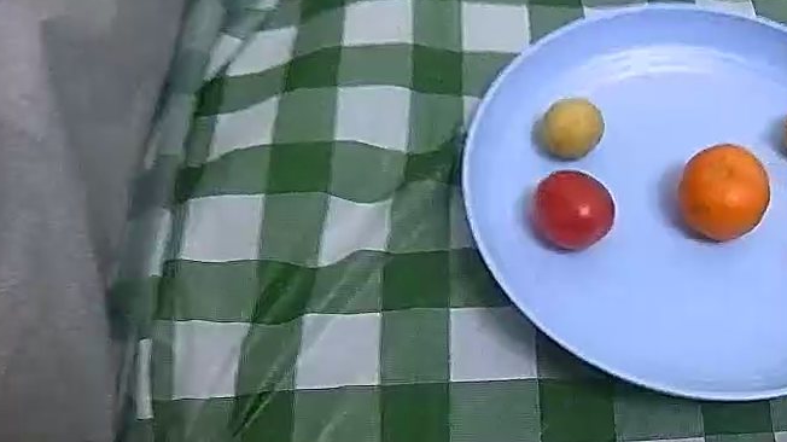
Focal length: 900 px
Query: With x set to the tomato at pixel column 567, row 204's center column, would img[:, x:] contain the small orange fruit at pixel column 722, row 188's center?
Result: yes
Query: Is a small rightward camera yaw a good way to centre the tomato at pixel column 567, row 204?
Result: yes
